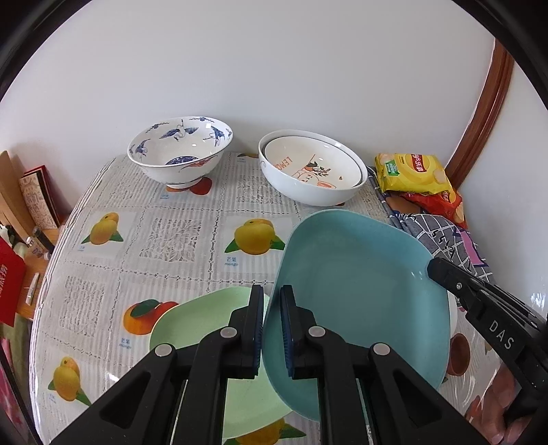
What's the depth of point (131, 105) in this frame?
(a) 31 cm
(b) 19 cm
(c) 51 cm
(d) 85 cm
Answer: (a)
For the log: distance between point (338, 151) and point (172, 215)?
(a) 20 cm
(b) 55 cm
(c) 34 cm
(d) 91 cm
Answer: (c)
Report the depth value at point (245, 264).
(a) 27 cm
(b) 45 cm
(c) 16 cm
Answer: (a)
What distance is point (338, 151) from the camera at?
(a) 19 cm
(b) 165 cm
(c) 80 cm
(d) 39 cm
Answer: (d)
